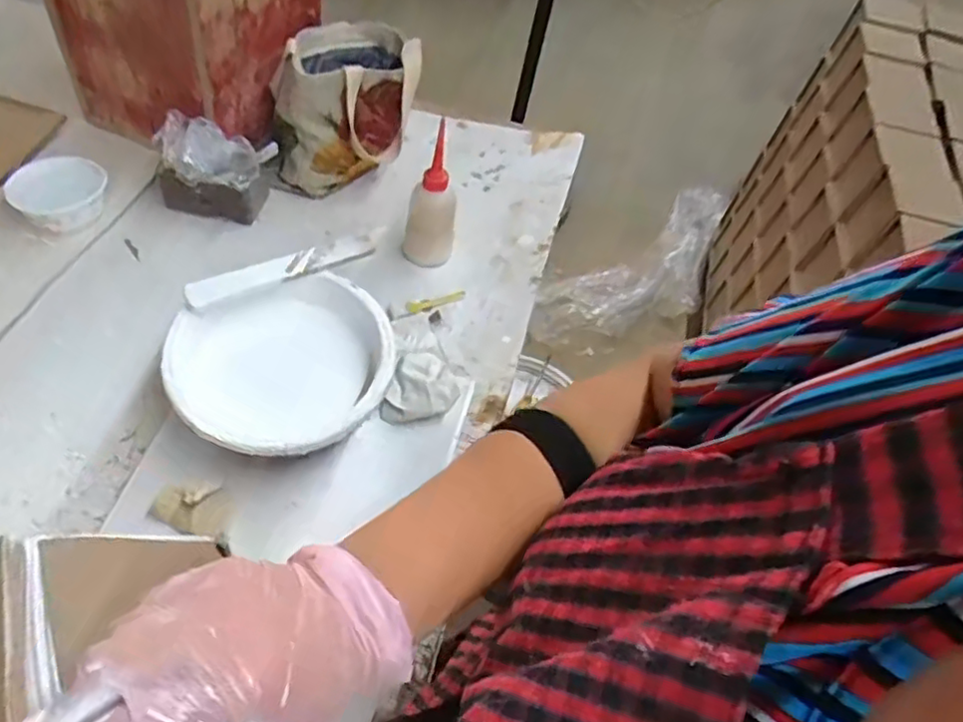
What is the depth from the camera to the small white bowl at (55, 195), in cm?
79.7
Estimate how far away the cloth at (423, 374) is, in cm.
69.2
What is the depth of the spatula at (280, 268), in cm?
67.5
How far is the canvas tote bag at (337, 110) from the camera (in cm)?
86.4
